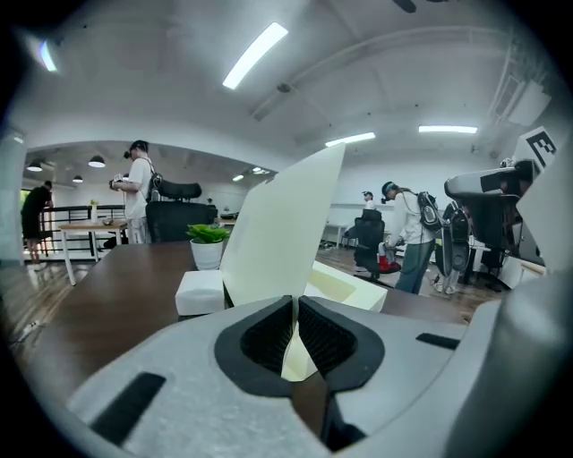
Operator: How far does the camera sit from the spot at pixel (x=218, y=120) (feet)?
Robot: I'd estimate 7.5 feet.
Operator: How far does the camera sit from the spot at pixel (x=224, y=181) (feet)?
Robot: I'd estimate 17.3 feet.
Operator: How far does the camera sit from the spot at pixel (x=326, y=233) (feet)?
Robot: I'd estimate 15.9 feet.
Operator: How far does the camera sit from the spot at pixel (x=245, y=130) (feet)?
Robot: I'd estimate 9.0 feet.
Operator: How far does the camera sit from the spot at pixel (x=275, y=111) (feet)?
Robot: I'd estimate 8.8 feet.
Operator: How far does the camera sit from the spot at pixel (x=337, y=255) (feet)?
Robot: I'd estimate 11.1 feet.
